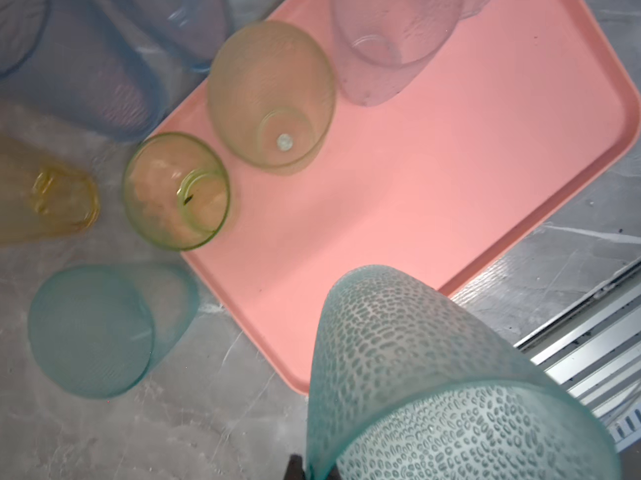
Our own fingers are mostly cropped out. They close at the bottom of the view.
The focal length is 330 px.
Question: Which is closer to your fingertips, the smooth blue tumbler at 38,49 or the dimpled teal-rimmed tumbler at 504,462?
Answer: dimpled teal-rimmed tumbler

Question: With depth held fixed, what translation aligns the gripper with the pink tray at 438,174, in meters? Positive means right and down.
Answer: (0.111, -0.037)

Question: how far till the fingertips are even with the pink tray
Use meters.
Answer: 0.245

